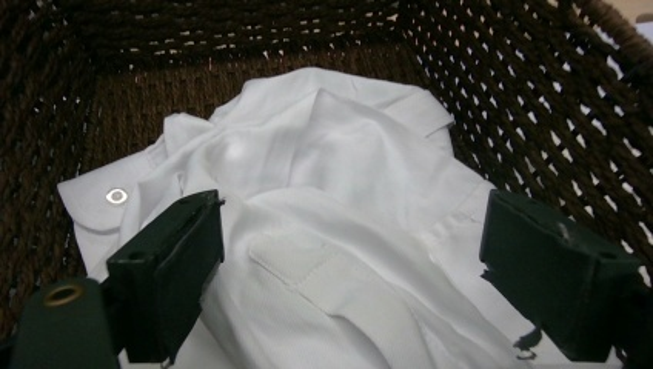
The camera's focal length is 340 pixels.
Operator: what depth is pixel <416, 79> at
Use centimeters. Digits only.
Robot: 26.0
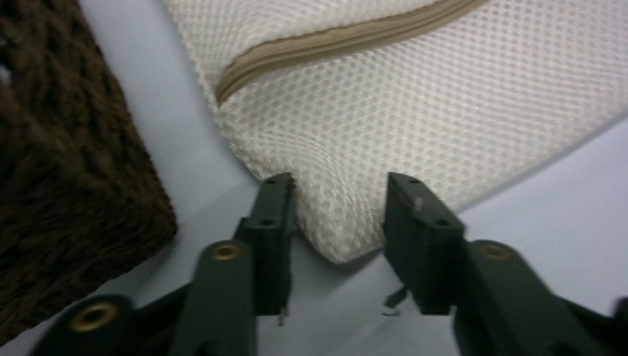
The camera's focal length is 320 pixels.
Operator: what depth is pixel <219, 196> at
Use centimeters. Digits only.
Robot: 11.7
